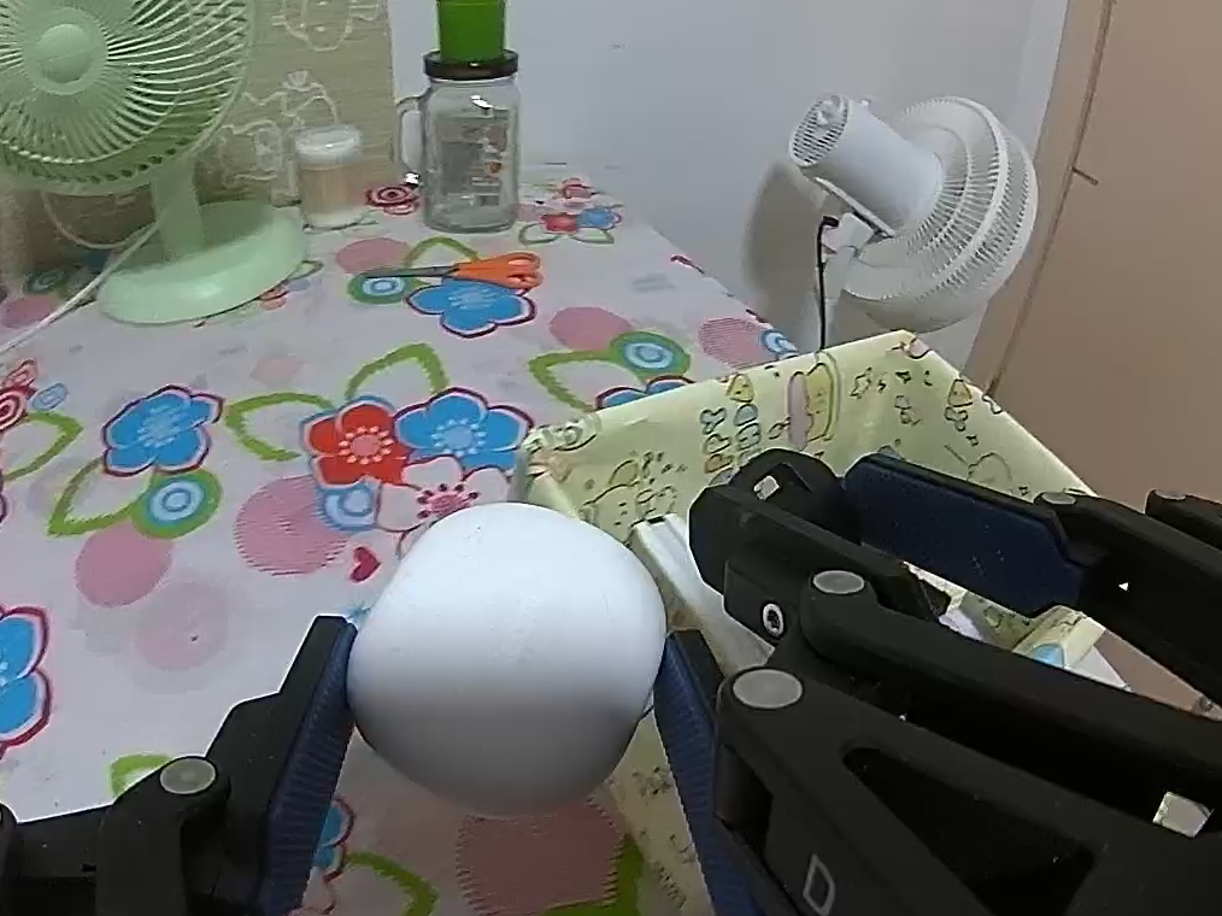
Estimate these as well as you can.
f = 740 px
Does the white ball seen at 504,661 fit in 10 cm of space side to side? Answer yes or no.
Yes

